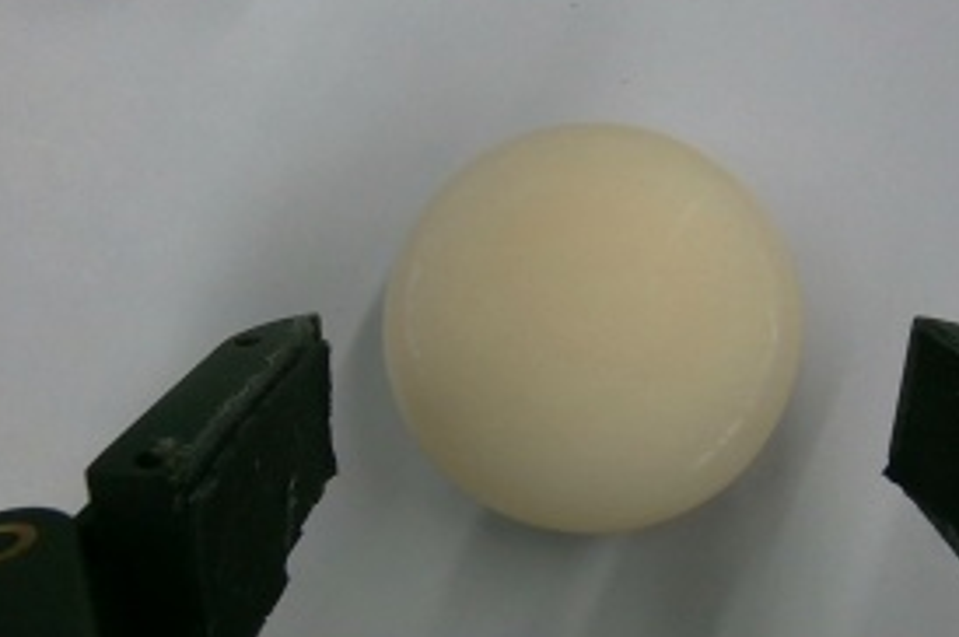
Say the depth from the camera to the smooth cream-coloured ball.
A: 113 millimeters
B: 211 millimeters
A: 113 millimeters
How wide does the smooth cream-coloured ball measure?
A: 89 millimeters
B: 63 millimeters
B: 63 millimeters
